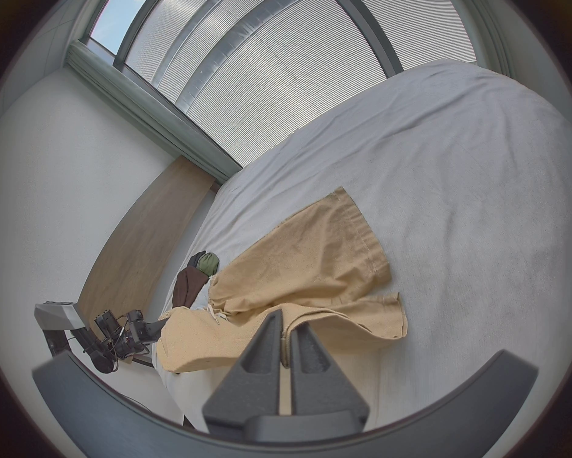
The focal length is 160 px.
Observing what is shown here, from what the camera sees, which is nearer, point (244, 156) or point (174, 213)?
point (174, 213)

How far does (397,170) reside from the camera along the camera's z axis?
0.905 feet

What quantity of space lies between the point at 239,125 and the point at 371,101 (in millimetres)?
944

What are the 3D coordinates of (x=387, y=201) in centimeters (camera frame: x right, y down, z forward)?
(18.6, -5.1, 25.7)

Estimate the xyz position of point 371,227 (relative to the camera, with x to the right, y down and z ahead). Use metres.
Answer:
(0.148, -0.003, 0.255)

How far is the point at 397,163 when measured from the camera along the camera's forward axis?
283 mm

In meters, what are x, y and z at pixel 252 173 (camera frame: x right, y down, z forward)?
(-0.210, -0.350, 0.948)

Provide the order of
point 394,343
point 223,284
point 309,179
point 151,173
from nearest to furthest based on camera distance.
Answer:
point 394,343 → point 223,284 → point 309,179 → point 151,173

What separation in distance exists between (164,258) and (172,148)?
910 millimetres

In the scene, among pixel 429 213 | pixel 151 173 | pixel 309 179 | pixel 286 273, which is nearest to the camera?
pixel 429 213

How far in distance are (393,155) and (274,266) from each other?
1.204 feet

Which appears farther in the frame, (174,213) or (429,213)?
(174,213)

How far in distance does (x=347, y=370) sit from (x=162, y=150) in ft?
5.578

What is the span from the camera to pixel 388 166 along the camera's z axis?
0.969 feet

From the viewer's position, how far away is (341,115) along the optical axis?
0.621m

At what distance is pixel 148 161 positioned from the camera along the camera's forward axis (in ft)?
3.122

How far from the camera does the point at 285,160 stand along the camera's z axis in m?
0.697

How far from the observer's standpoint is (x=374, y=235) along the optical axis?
24.2 centimetres

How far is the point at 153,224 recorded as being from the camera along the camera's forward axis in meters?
0.846

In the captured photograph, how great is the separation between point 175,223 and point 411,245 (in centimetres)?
123.2

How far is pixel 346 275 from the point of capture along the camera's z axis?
8.84 inches

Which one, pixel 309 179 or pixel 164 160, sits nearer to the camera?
pixel 309 179

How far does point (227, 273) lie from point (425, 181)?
1.583ft
